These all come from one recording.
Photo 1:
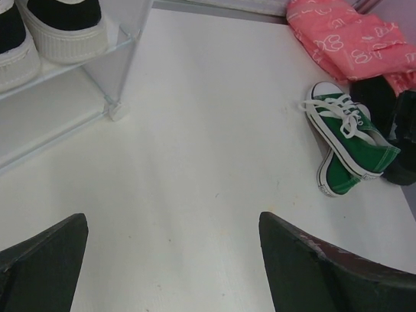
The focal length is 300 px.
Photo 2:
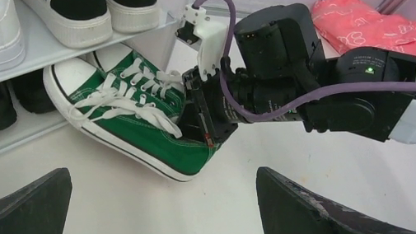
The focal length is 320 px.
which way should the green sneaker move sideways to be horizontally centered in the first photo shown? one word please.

Left

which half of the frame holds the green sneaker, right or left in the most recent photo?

Left

